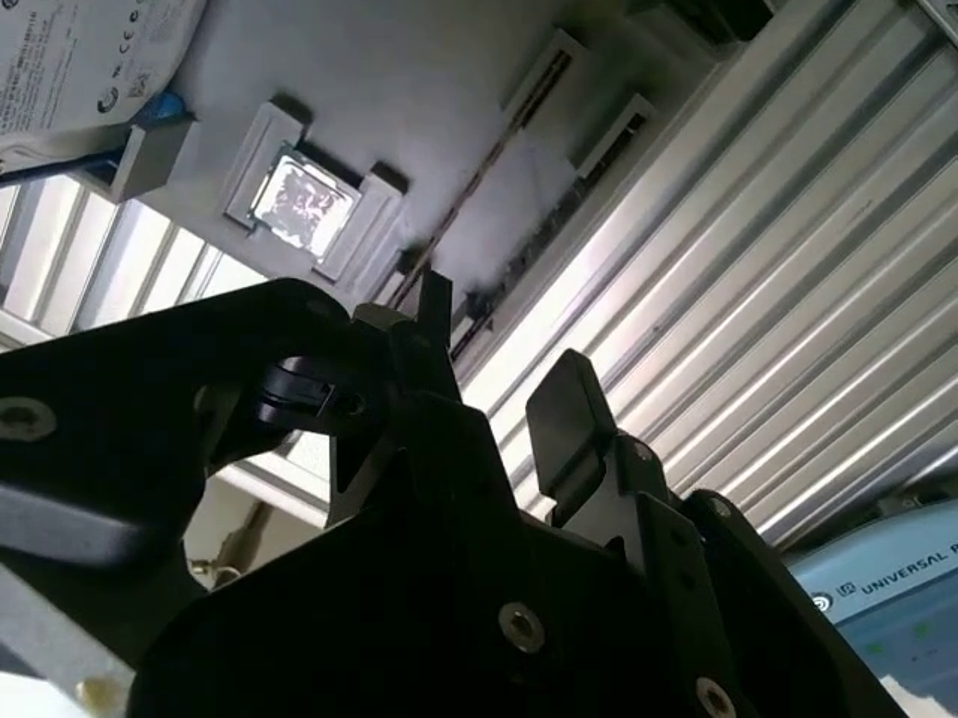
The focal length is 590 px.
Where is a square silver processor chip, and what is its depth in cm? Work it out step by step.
Pixel: (304, 205)
Edge pixels: (265, 179), (340, 228)
Apparent size = sqrt((340 - 265)^2 + (228 - 179)^2) = 90 px
Actual size ≈ 3.6 cm
Depth = focal length * actual size / apparent size = 590 * 3.6 / 90 = 23.6 cm
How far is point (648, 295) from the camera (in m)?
0.282
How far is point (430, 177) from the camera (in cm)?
25.0
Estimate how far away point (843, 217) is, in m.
0.262
